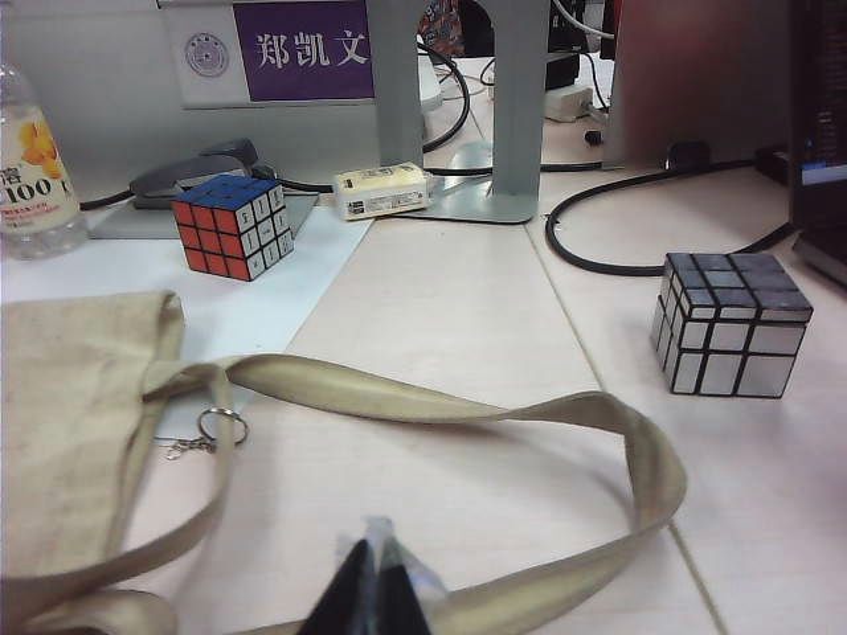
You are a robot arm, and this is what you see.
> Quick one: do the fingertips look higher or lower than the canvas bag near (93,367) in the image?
lower
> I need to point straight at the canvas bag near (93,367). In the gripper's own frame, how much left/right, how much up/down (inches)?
left by 7 in, down by 5 in
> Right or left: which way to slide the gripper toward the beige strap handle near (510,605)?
right
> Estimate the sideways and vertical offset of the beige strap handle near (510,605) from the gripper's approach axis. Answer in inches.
right by 1 in, down by 5 in
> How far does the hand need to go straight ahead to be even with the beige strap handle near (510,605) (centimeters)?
7 cm
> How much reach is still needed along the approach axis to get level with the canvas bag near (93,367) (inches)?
8 in
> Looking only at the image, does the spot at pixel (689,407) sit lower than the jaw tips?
no
